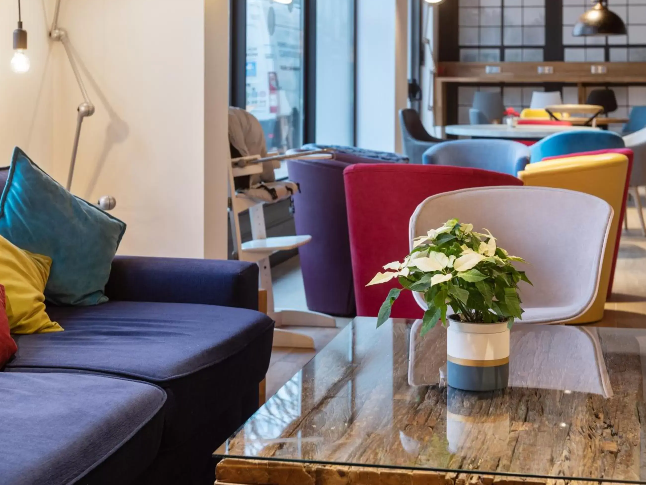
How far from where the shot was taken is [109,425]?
1.56m

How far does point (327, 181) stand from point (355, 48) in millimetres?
4164

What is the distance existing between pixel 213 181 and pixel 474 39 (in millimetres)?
9491

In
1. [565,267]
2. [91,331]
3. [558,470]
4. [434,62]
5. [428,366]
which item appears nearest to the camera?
[558,470]

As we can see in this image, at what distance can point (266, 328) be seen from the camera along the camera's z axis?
2430 mm

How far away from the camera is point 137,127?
339 centimetres

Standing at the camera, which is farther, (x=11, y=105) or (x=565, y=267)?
(x=11, y=105)

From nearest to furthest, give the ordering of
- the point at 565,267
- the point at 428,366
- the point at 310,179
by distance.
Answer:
the point at 428,366
the point at 565,267
the point at 310,179

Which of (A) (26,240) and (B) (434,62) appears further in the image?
(B) (434,62)

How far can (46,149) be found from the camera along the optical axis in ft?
11.3

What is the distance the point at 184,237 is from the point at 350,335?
1528 millimetres

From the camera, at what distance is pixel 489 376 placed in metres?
1.55

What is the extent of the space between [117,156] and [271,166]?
30.4 inches

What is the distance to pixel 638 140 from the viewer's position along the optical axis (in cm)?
678

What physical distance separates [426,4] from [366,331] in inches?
378

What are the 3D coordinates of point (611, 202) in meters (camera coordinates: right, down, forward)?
(1.34, -0.19, 3.87)

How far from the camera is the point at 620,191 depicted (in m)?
3.90

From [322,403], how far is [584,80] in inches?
435

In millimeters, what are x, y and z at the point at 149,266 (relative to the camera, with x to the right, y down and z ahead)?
(-547, 76, 2661)

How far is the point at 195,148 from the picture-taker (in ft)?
10.9

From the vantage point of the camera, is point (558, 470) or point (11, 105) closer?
point (558, 470)

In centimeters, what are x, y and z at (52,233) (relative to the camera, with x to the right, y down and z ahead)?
(-78, -3, 244)

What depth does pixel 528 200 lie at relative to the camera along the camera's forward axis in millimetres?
2674
